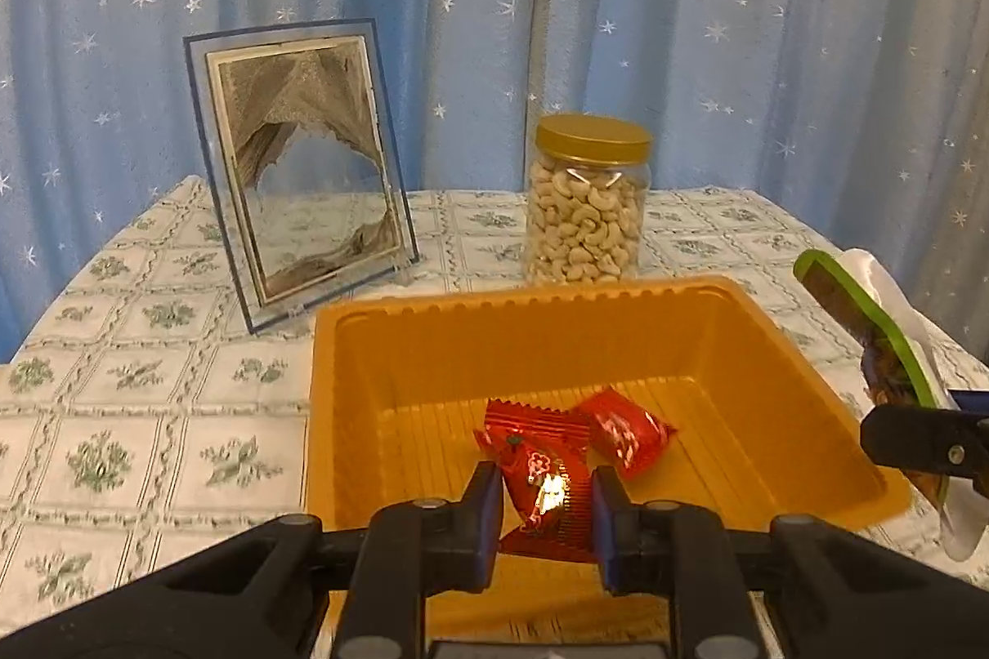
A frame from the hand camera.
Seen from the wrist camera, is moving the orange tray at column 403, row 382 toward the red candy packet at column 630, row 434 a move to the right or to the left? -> right
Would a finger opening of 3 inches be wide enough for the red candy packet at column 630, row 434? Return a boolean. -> true
